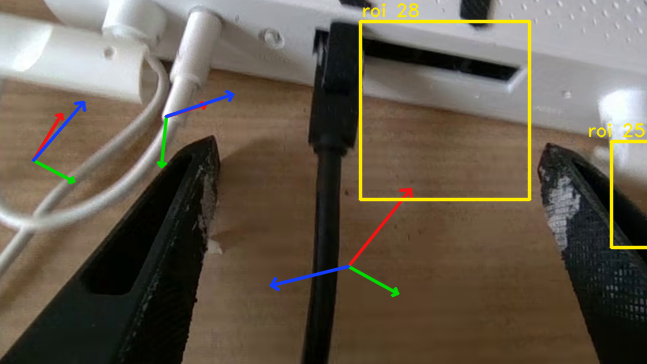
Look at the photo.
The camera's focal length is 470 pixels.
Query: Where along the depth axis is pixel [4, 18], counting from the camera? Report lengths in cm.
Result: about 10.9 centimetres
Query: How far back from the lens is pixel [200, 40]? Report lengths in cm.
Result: about 11.0 centimetres
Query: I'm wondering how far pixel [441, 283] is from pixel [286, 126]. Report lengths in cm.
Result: about 5.9 centimetres
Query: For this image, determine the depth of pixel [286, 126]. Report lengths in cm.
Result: about 13.2 centimetres
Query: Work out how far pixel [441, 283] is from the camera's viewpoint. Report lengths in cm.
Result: about 12.0 centimetres
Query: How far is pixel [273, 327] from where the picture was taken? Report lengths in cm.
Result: about 11.3 centimetres
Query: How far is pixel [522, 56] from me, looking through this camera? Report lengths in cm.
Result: about 11.0 centimetres
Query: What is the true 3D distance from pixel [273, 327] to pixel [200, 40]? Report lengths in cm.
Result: about 7.0 centimetres
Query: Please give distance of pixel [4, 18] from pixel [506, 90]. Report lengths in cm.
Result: about 12.2 centimetres
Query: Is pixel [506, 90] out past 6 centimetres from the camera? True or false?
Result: true
